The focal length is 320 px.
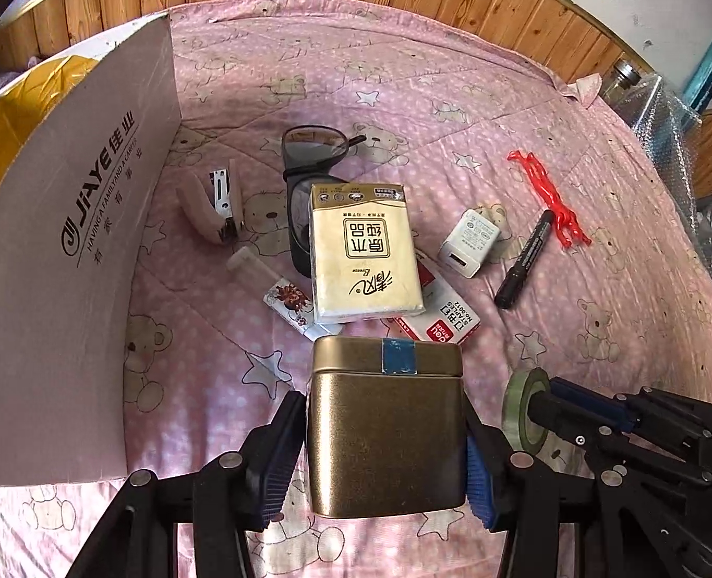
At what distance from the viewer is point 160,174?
0.22 m

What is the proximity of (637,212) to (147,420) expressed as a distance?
0.63m

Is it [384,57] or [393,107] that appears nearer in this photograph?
[393,107]

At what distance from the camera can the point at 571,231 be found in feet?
0.87

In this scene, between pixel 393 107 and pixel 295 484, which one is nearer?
pixel 295 484

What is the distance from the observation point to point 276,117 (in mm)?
269

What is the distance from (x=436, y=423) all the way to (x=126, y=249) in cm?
20.2

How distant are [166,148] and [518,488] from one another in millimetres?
317

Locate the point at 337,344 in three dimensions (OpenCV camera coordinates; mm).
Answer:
(-5, 15, 88)

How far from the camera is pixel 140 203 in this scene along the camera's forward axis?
187 mm

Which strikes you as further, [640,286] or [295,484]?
[640,286]

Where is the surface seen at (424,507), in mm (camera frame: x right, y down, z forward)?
(19, 61, 74)

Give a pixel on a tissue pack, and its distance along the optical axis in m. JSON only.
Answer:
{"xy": [362, 254], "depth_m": 0.163}

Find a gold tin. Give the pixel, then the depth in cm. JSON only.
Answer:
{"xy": [386, 431], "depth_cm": 8.1}

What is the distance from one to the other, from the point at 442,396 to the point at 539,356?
156 millimetres

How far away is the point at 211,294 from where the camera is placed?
0.18m

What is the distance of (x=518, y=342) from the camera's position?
0.663 ft

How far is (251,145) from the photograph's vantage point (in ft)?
0.81

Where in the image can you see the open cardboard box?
(63,284)

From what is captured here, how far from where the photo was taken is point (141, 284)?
175 mm

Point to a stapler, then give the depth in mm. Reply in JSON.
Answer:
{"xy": [214, 206], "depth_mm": 193}
